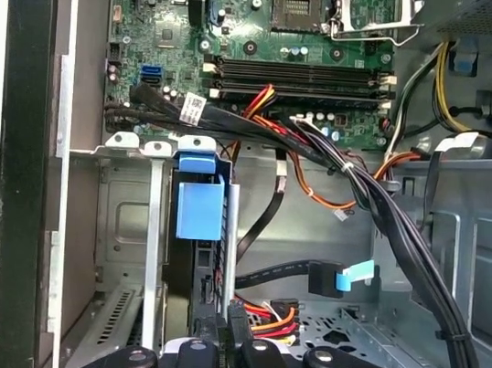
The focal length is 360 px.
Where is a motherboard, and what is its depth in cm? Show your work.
Pixel: (219, 24)
Edge pixels: (108, 48), (392, 48)
Span in pixels = 392 − 108 = 284 px
True span ≈ 24.3 cm
Distance from the camera = focal length × true span ÷ span in pixels = 360 × 24.3 ÷ 284 = 30.8 cm
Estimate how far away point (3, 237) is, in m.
0.149
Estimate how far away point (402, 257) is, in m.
0.208
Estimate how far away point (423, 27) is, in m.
0.284
